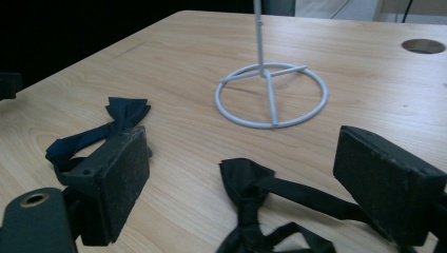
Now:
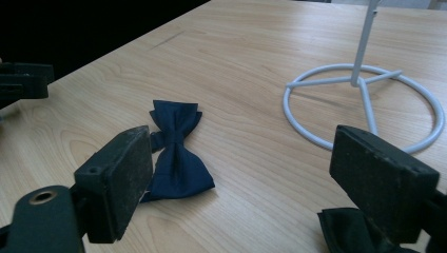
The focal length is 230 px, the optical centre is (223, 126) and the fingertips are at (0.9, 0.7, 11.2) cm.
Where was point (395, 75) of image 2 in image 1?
[301, 69]
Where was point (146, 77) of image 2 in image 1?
[107, 81]
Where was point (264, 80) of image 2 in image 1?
[204, 78]
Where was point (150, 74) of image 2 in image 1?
[111, 79]
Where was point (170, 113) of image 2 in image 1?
[122, 107]
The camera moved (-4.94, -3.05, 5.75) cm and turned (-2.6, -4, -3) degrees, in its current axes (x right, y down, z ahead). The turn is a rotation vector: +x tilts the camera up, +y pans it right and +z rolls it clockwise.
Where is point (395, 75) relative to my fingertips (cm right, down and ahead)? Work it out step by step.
Same point in image 1: (301, 69)
Lens distortion: small
Without the rotation = (301, 69) rotated by (2.6, 4, 3) degrees = (324, 61)
Shift in x = 324 - 395 = -71 px
Pixels from centre = 324 - 223 = 101 px
Depth = (focal length · move right - pixels from centre · move ahead) / shift = (230 · (-4.94) - 101 · 5.75) / (-71) = (-1136.2 - 580.75) / (-71) = -1716.95 / (-71) = 24.2 cm
Right of the camera ≈ 18.4 cm
Down from the camera ≈ -5.4 cm
Offset = (right, down, depth) - fingertips = (18.4, -5.4, 24.2) - (0.9, 0.7, 11.2) = (17.5, -6.1, 13.0) cm
If I closed now, would that point be between the fingertips? no
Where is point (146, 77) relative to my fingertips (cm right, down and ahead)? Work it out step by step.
Same point in image 1: (107, 81)
Lens distortion: small
Without the rotation = (107, 81) rotated by (2.6, 4, 3) degrees = (128, 66)
Shift in x = 128 - 146 = -18 px
Pixels from centre = 128 - 223 = -95 px
Depth = (focal length · move right - pixels from centre · move ahead) / shift = (230 · (-4.94) - (-95) · 5.75) / (-18) = (-1136.2 - (-546.25)) / (-18) = -589.95 / (-18) = 32.8 cm
Right of the camera = (x - centre x) · depth / focal length = (146 - 223) · 32.8 / 230 = -11.0 cm
Down from the camera = (y - centre y) · depth / focal length = (77 - 126) · 32.8 / 230 = -7.0 cm
Offset = (right, down, depth) - fingertips = (-11.0, -7.0, 32.8) - (0.9, 0.7, 11.2) = (-11.9, -7.7, 21.6) cm
If I closed now, would that point be between the fingertips? no
